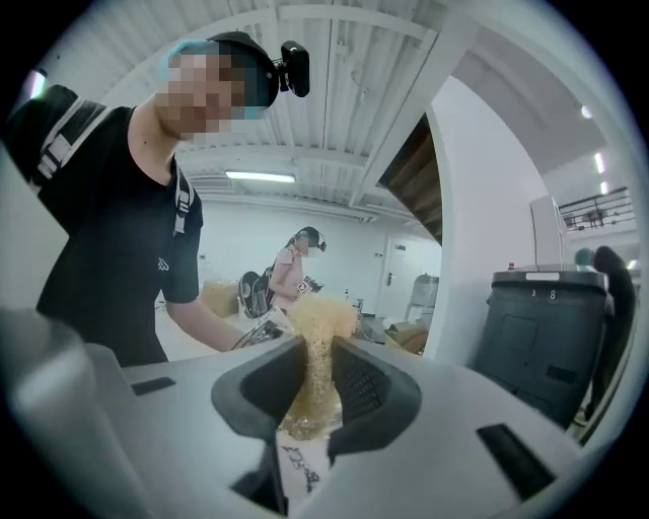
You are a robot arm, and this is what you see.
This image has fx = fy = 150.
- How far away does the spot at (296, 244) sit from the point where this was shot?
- About 1.13m.
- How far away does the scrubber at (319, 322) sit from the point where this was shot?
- About 0.10m.
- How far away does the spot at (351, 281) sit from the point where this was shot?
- About 3.38m.
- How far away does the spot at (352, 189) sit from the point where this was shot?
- About 2.75m.
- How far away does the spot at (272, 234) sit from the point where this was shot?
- About 3.37m.
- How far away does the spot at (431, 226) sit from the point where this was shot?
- About 2.04m.
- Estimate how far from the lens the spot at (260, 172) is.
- About 2.11m.
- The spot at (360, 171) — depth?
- About 2.15m.
